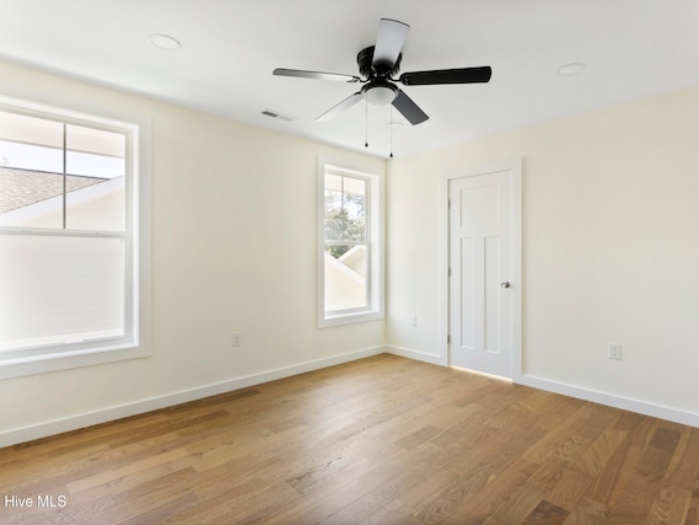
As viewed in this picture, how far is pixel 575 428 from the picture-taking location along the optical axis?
9.04 feet

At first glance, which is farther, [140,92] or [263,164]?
[263,164]

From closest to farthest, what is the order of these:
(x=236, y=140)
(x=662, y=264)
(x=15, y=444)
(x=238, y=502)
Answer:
1. (x=238, y=502)
2. (x=15, y=444)
3. (x=662, y=264)
4. (x=236, y=140)

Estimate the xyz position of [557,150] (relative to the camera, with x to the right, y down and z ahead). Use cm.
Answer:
(189, -102, 348)

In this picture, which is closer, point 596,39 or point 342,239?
point 596,39

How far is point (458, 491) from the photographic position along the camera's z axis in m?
2.02

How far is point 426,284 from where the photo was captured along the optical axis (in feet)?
14.9

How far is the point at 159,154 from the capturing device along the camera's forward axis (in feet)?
10.2

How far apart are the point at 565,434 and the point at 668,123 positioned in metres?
2.44

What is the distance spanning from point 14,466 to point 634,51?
174 inches

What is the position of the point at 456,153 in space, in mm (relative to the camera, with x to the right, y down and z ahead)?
(1174, -1202, 4209)

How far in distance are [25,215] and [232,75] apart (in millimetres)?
1709

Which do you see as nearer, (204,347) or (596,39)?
(596,39)

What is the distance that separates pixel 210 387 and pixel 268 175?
2.06 m

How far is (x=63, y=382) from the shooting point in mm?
2674

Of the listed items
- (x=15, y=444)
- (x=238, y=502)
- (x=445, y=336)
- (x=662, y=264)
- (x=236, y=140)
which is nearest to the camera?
(x=238, y=502)

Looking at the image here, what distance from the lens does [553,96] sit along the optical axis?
2.97 m

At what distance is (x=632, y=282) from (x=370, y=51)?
2701 millimetres

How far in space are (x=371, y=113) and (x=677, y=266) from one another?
267 centimetres

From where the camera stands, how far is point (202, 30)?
2.14 meters

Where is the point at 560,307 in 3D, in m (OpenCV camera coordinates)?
(1.92, 0.41, 3.47)

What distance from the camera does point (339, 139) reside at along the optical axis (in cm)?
408

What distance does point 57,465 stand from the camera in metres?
2.25
